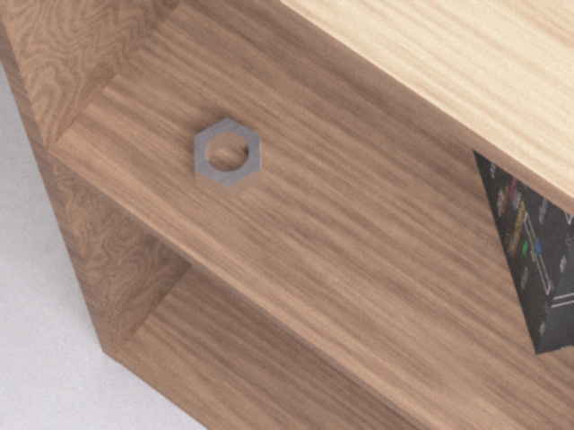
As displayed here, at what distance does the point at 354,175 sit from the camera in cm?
75.3

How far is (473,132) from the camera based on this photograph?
47.3 cm

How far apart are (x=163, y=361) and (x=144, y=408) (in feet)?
0.087

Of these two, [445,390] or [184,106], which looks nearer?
[445,390]

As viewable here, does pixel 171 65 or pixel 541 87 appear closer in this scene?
pixel 541 87

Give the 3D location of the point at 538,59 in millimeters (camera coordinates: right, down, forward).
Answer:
(63, -39, 479)

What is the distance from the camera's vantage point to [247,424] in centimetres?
98.5

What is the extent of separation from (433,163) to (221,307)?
0.921 feet

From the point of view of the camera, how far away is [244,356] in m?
0.999

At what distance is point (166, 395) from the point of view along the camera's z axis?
3.263ft

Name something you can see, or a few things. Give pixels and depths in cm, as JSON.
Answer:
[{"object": "nut", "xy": [222, 139], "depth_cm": 75.1}]

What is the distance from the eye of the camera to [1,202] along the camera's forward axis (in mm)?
1046

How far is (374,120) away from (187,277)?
279 mm

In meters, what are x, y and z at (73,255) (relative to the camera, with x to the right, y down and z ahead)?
(-0.098, 0.019, 0.875)

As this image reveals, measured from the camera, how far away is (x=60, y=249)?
1035 millimetres

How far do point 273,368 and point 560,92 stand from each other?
53.8 cm

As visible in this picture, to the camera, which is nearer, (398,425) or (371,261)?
(371,261)

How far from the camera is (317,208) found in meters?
0.748
